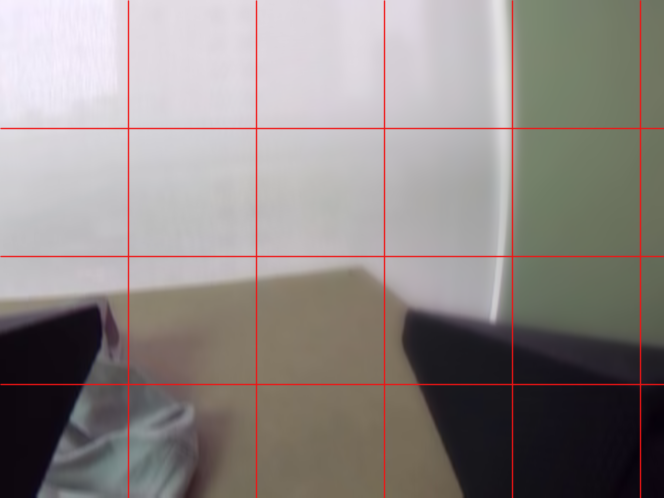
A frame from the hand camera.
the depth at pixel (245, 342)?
42.4 cm
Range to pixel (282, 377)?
37.1 cm
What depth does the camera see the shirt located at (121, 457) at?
24.7 cm
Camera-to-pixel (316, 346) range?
42.0 cm
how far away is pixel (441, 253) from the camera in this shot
71.2 cm
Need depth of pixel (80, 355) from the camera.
9.0 cm
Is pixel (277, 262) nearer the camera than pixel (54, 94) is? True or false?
false
